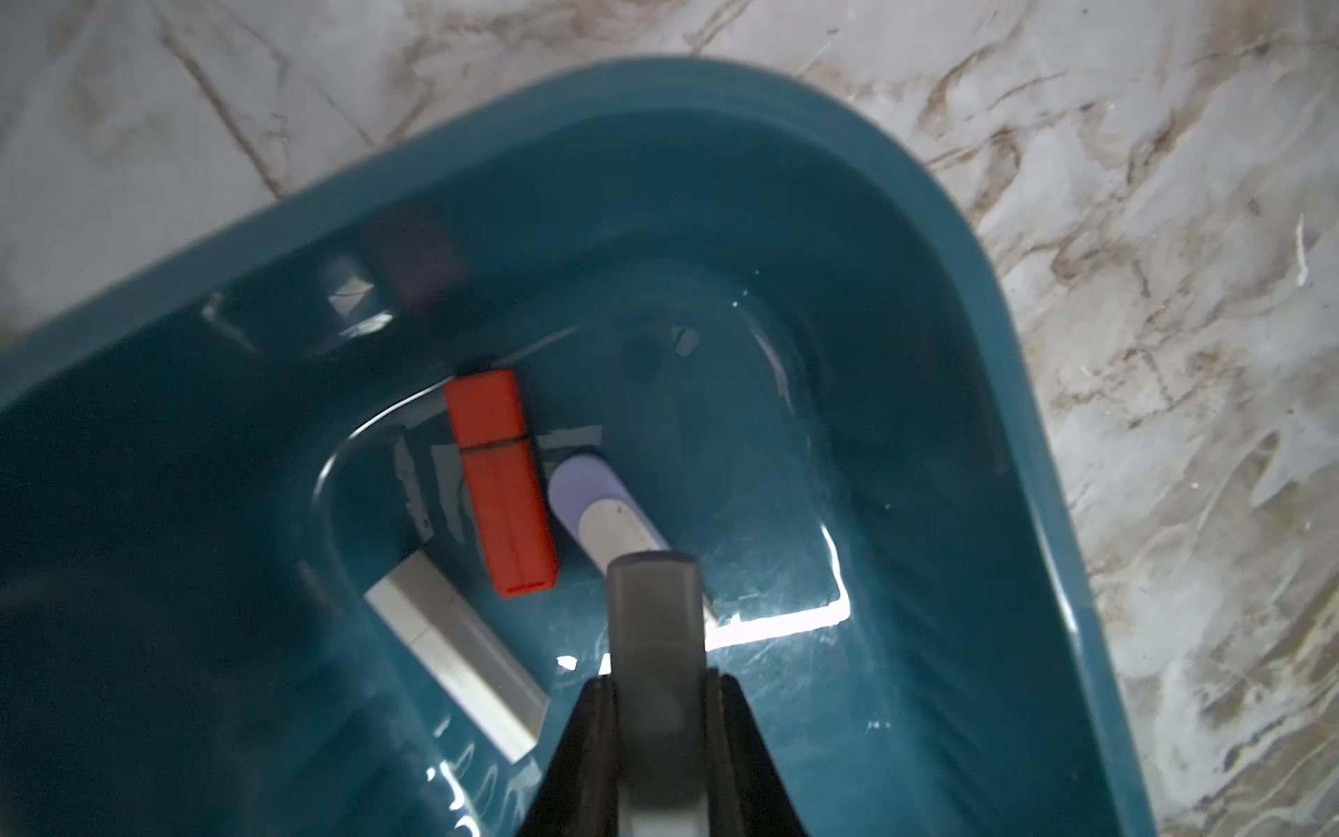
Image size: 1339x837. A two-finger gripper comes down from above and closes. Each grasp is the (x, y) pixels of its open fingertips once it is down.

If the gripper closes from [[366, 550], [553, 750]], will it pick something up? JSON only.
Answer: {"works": true}

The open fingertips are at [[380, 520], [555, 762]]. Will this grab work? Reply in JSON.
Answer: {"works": true}

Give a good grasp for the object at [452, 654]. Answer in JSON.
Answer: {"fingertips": [[421, 687], [517, 612]]}

